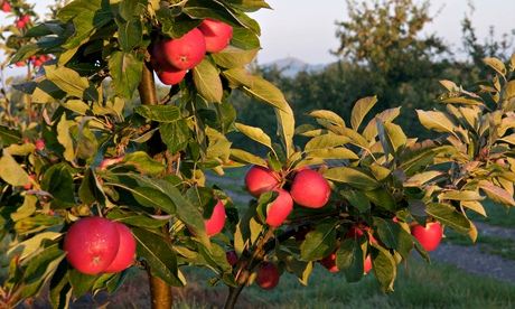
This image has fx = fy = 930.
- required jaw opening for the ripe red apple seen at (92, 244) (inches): 2.7
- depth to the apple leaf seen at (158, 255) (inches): 46.3
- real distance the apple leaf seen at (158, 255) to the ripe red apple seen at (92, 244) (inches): 4.9
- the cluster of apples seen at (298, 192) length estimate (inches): 4.7
